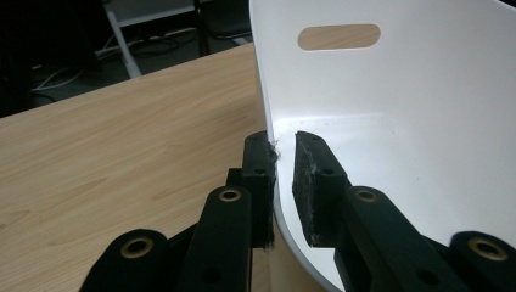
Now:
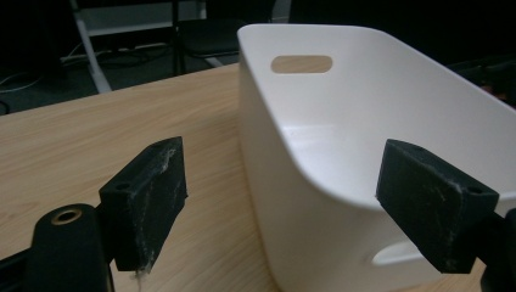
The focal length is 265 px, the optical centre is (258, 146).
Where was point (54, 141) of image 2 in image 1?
[54, 141]
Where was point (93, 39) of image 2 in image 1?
[123, 30]
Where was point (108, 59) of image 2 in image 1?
[140, 48]
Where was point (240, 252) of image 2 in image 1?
hidden
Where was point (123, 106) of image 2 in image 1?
[127, 99]
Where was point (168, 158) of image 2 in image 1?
on the gripper
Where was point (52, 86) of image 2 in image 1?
[91, 80]
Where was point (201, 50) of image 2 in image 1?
[223, 31]
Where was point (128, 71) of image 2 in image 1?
[159, 59]
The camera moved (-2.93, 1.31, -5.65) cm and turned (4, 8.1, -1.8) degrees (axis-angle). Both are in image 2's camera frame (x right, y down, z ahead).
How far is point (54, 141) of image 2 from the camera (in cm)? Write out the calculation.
In image 1: (54, 141)
Lens distortion: small
Corrected for the turn = (54, 141) rotated by (-4, -8.1, 1.8) degrees = (-14, 152)
Shift in x = -14 - 54 = -68 px
Pixels from centre = -14 - 258 = -272 px
Depth = (focal length × move right - pixels from centre × move ahead) / shift = (265 × (-2.93) - (-272) × (-5.65)) / (-68) = (-776.45 - 1536.8) / (-68) = -2313.25 / (-68) = 34.0 cm
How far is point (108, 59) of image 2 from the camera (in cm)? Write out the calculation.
In image 1: (140, 48)
Lens distortion: small
Corrected for the turn = (140, 48) rotated by (-4, -8.1, 1.8) degrees = (99, 58)
Shift in x = 99 - 108 = -9 px, too small to triangulate
Depth ≈ 186.7 cm
